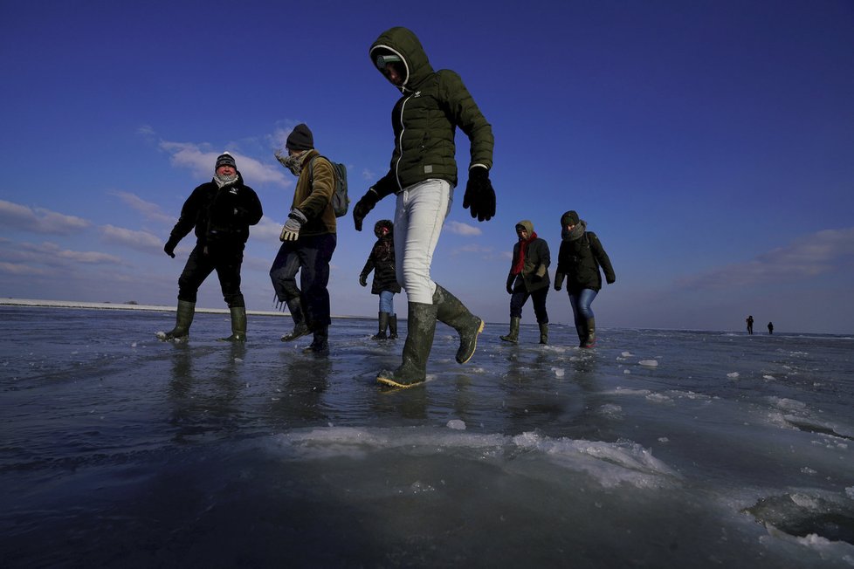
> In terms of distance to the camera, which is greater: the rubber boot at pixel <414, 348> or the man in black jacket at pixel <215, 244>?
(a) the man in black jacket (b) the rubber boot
a
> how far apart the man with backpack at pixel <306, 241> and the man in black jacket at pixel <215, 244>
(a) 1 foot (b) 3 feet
b
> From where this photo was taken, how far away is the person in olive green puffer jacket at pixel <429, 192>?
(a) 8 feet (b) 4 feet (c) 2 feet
a
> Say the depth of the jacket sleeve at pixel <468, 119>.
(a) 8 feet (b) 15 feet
a
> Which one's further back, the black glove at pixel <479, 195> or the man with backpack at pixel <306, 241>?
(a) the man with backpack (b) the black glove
a
